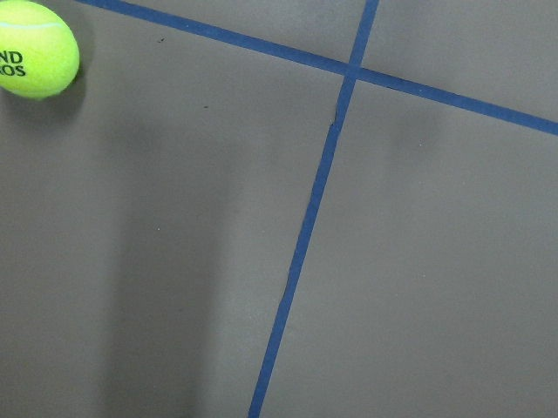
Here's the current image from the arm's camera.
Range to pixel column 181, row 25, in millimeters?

332

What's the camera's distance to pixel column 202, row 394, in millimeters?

361

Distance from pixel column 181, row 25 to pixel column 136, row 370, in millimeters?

301

